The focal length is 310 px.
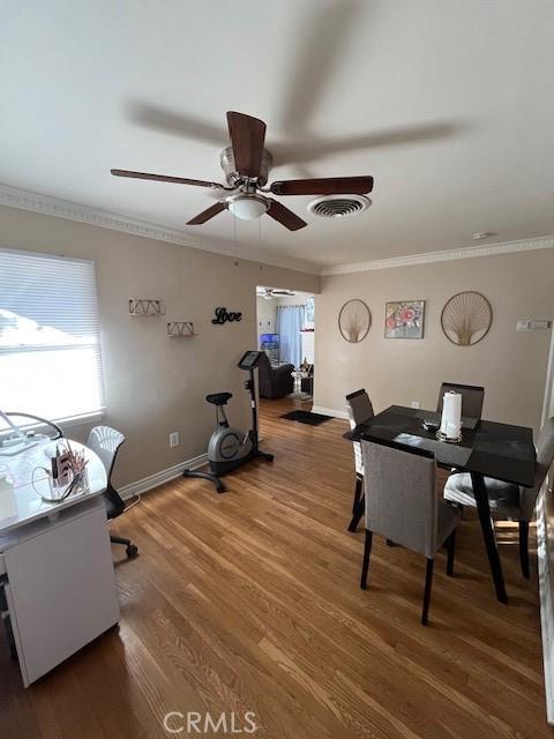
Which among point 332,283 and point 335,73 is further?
point 332,283

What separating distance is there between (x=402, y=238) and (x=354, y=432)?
2.26 m

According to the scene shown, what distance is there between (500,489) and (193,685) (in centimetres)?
205

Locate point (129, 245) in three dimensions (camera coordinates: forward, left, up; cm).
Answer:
(272, 131, 111)

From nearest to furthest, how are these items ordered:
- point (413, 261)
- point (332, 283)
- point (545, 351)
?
point (545, 351)
point (413, 261)
point (332, 283)

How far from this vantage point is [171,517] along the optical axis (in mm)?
2527

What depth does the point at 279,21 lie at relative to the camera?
3.06 ft

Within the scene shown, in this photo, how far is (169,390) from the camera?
122 inches

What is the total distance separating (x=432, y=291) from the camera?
4059 mm

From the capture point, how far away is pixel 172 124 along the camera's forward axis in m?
1.41

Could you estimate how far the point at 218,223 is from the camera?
9.07 feet

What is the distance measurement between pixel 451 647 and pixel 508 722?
30cm

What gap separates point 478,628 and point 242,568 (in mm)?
1337

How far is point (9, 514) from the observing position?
4.19ft

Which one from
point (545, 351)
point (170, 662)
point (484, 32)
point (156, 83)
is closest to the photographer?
point (484, 32)

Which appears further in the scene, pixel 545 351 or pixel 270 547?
pixel 545 351

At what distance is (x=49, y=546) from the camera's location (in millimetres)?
1354

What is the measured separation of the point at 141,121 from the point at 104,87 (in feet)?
0.70

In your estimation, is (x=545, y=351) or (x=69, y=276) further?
(x=545, y=351)

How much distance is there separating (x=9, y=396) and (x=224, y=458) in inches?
72.5

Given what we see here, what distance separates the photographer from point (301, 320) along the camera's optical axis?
8664 millimetres

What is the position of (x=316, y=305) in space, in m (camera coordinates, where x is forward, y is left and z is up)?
(5.26, -0.69, 1.10)

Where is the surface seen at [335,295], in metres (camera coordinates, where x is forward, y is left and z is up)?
(4.99, -0.95, 1.22)
